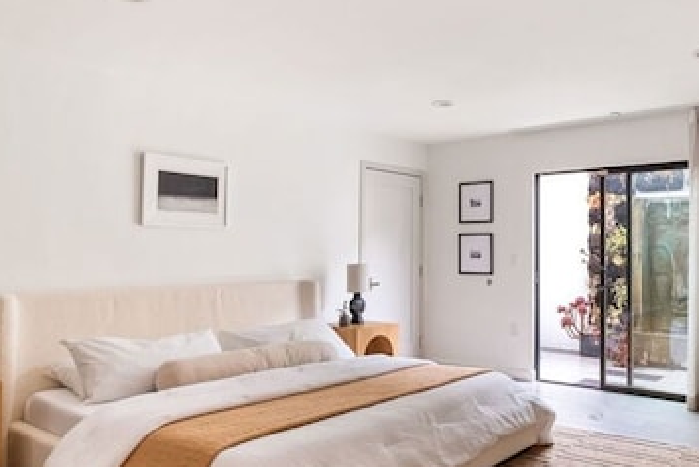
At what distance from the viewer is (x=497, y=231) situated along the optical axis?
240 inches

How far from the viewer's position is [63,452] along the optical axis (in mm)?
3012

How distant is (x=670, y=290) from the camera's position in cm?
496

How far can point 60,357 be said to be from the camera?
156 inches

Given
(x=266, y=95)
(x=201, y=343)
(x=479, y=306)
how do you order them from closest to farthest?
(x=201, y=343) → (x=266, y=95) → (x=479, y=306)

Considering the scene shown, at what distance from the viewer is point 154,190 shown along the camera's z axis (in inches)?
179

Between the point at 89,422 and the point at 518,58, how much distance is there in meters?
3.13

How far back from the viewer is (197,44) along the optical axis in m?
3.83

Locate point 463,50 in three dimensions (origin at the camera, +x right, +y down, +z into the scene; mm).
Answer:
(727, -1141, 3612)

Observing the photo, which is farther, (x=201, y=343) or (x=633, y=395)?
(x=633, y=395)

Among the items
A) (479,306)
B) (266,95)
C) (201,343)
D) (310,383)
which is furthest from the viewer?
(479,306)

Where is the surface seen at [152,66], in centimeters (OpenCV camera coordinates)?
(-127, -112, 431)

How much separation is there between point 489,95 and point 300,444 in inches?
124

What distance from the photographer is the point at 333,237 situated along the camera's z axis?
5704 mm

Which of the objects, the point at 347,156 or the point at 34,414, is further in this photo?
the point at 347,156

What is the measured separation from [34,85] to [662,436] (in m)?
4.78

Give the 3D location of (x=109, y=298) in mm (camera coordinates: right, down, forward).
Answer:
(-1521, 434, 4205)

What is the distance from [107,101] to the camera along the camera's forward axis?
4389mm

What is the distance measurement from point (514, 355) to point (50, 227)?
419 cm

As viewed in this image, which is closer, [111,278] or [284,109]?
[111,278]

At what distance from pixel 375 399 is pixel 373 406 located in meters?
0.10

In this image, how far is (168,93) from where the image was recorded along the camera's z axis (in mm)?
4669

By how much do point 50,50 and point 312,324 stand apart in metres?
2.47
